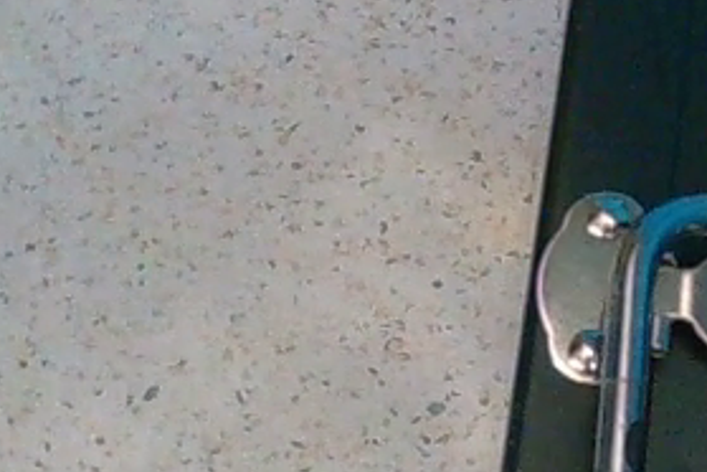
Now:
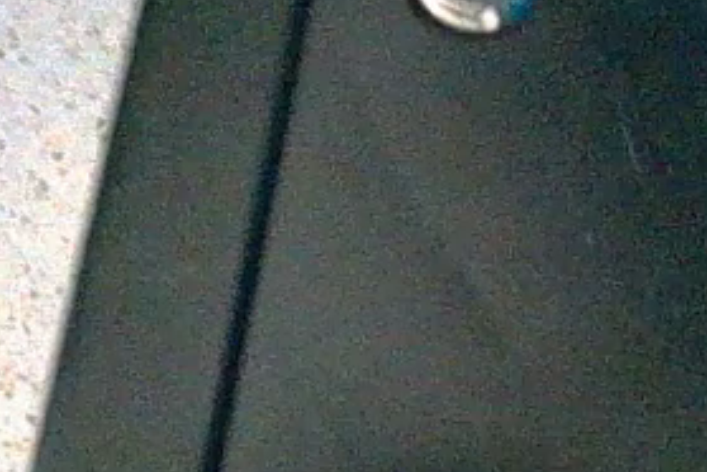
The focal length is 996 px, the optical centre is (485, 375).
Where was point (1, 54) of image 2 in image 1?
[24, 364]
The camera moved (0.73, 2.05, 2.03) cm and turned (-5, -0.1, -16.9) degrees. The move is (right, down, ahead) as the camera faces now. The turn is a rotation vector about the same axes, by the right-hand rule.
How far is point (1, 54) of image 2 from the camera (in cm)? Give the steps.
In image 1: (24, 364)
Lens distortion: small
Corrected for the turn = (24, 364) rotated by (5, 0.1, 16.9) degrees = (57, 143)
Disparity in y = 143 - 54 = 89 px
Pixels from centre = 143 - 375 = -232 px
Depth = (focal length * move down - pixels from centre * move ahead) / disparity = (996 * 2.05 - (-232) * 2.03) / 89 = (2041.8 - (-470.96)) / 89 = 2512.76 / 89 = 28.2 cm
